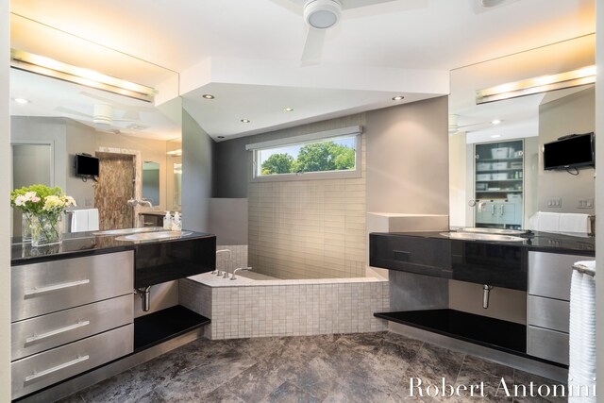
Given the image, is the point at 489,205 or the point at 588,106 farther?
the point at 489,205

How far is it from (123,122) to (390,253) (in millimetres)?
2480

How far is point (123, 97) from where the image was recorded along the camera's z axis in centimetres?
241

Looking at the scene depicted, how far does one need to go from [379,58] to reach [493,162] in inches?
51.9

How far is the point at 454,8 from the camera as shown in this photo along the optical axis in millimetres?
1776

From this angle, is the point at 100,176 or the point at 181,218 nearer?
the point at 100,176

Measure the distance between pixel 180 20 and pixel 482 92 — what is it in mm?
2459

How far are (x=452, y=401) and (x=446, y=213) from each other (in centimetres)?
155

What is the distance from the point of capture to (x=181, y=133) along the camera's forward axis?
2.88 metres

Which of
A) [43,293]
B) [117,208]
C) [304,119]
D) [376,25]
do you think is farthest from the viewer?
[304,119]

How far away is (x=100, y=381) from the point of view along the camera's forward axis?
1.91 m

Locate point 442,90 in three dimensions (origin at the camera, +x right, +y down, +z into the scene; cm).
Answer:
(127, -101, 265)

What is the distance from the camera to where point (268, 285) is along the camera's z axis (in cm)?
252

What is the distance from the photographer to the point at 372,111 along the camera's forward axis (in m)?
3.24

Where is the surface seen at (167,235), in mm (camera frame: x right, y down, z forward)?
(-1121, 283, 2434)

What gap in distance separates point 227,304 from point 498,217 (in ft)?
8.03

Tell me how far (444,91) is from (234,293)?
8.49 feet

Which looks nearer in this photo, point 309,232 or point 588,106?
point 588,106

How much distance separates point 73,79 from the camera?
214 centimetres

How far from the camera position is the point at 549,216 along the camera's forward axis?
89.4 inches

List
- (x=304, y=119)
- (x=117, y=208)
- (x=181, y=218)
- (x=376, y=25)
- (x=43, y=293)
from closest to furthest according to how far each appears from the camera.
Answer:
(x=43, y=293)
(x=376, y=25)
(x=117, y=208)
(x=181, y=218)
(x=304, y=119)

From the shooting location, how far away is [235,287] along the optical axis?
248 centimetres

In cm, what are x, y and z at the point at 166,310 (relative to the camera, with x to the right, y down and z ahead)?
(-123, 99, 266)
